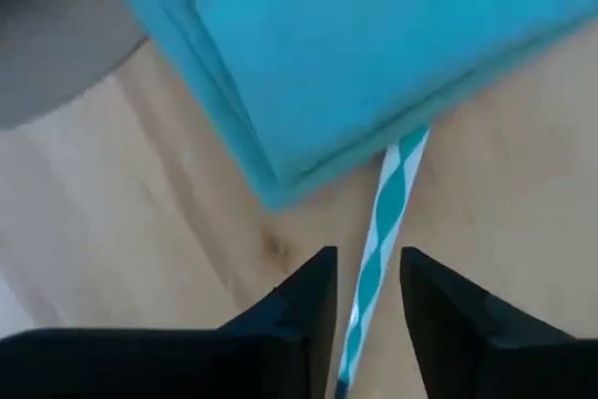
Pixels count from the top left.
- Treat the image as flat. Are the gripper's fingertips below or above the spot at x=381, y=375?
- above
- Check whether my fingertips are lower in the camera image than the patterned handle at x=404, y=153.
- yes
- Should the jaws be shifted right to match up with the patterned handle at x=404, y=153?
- yes
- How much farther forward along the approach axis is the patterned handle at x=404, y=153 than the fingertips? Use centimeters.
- 5 cm
